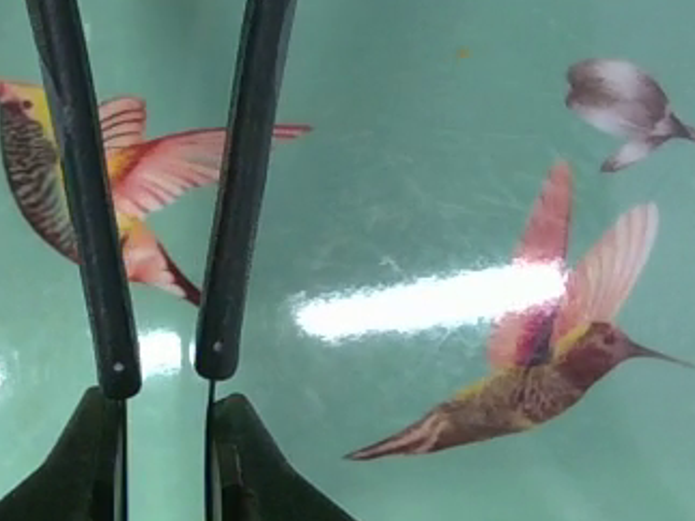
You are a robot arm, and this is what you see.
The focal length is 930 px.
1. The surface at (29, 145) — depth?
About 153 millimetres
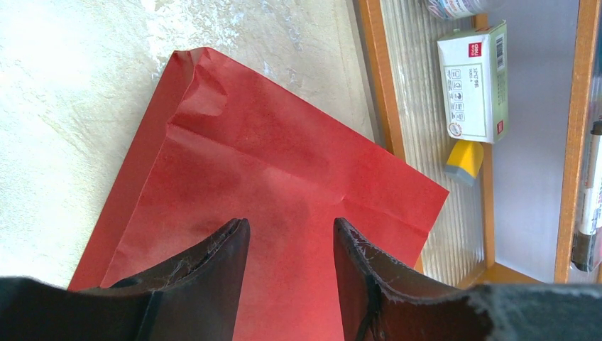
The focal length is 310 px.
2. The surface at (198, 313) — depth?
About 77 millimetres
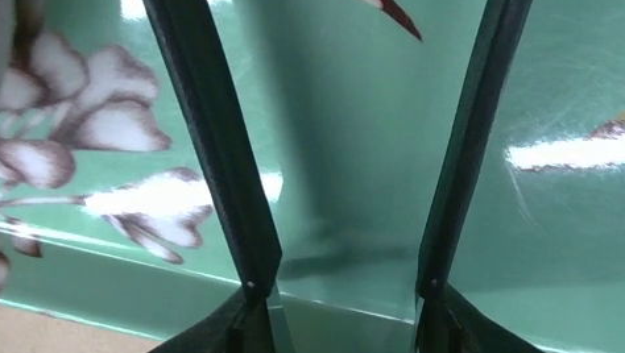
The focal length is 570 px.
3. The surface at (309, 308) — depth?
About 155 millimetres
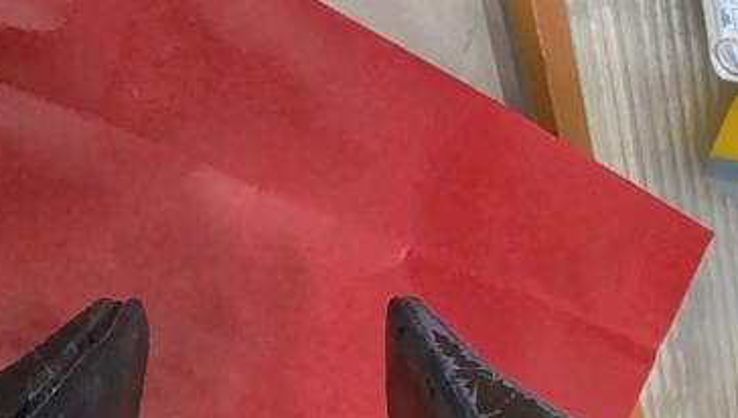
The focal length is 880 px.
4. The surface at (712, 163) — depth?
About 390 millimetres
